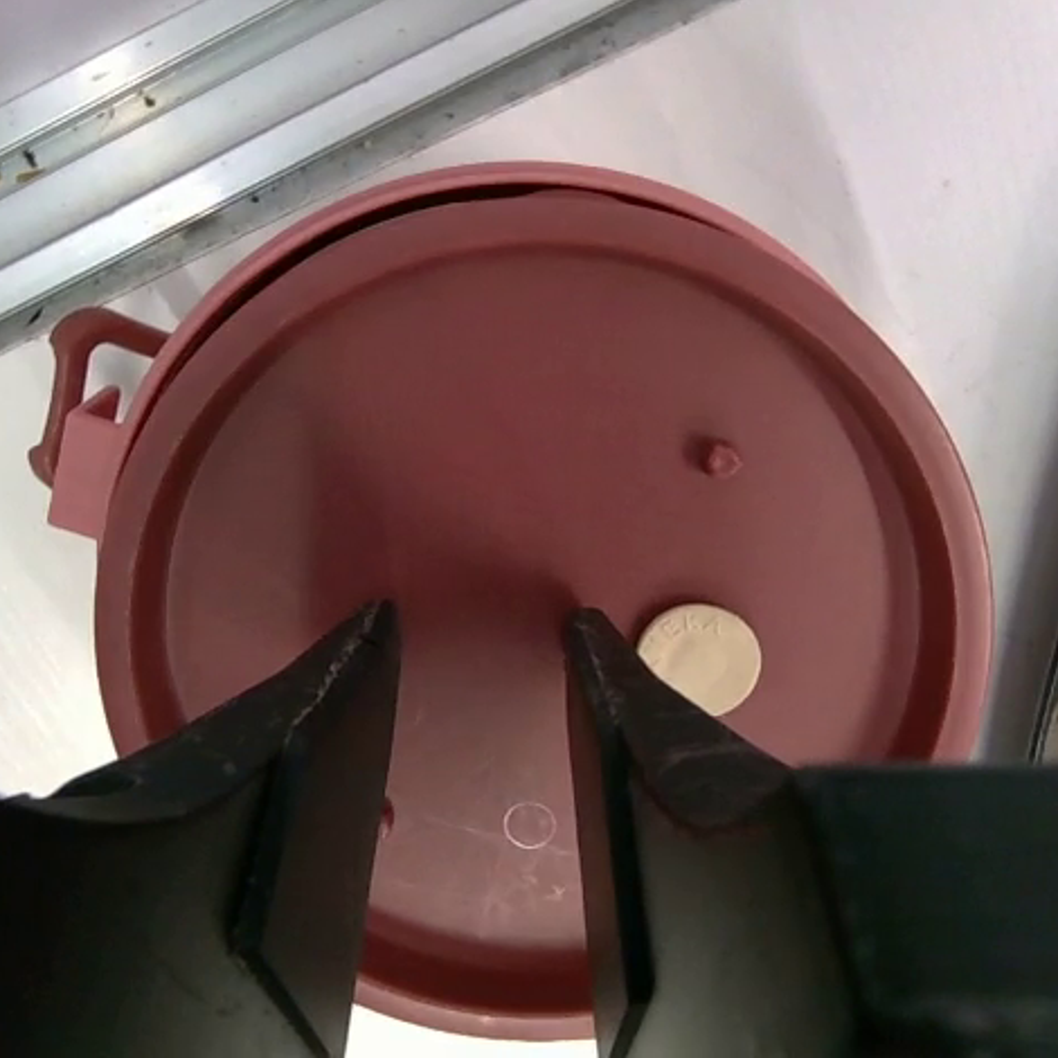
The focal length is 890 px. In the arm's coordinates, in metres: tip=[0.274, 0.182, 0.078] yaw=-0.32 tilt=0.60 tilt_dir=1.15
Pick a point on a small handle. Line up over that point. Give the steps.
Small handle: pixel (91, 327)
Going straight down, the gripper lands at: (480, 624)
Error right in the picture: about -0.073 m
Error up in the picture: about 0.048 m
Picture right, in the arm's axes = (cos(yaw), sin(yaw)) = (cos(-0.32), sin(-0.32)) = (0.949, -0.315)
Picture up, in the arm's axes = (-sin(yaw), cos(yaw)) = (0.315, 0.949)
Move = error right * picture right + error up * picture up = -0.073 * (0.949, -0.315) + 0.048 * (0.315, 0.949) = (-0.054, 0.069) m
Goal = tip + move = (0.274, 0.182) + (-0.054, 0.069) = (0.220, 0.251) m
Length of the move = sqrt((-0.054)^2 + 0.069^2) = 0.088 m
Lined up to begin with (within 0.02 m)? 0.088 >= 0.02, so no
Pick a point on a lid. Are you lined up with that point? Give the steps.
Lid: pixel (500, 415)
Going straight down, the gripper lands at: (480, 624)
Error right in the picture: about 0.004 m
Error up in the picture: about 0.036 m
Picture right, in the arm's axes = (cos(yaw), sin(yaw)) = (cos(-0.32), sin(-0.32)) = (0.949, -0.315)
Picture up, in the arm's axes = (-sin(yaw), cos(yaw)) = (0.315, 0.949)
Move = error right * picture right + error up * picture up = 0.004 * (0.949, -0.315) + 0.036 * (0.315, 0.949) = (0.015, 0.033) m
Goal = tip + move = (0.274, 0.182) + (0.015, 0.033) = (0.289, 0.215) m
Length of the move = sqrt(0.015^2 + 0.033^2) = 0.036 m
Lined up (within 0.02 m)? 0.036 >= 0.02, so no
